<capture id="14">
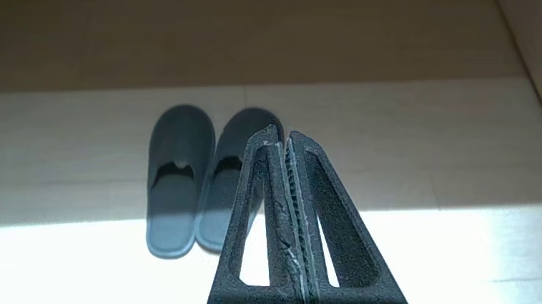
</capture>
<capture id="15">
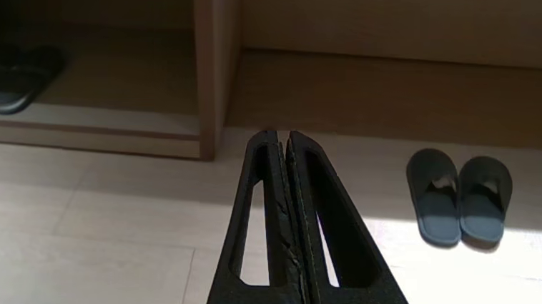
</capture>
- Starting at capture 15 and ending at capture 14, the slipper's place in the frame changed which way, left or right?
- Left
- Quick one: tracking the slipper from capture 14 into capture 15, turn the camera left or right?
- Right
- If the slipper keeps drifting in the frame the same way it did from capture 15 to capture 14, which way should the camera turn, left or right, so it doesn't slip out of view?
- Left
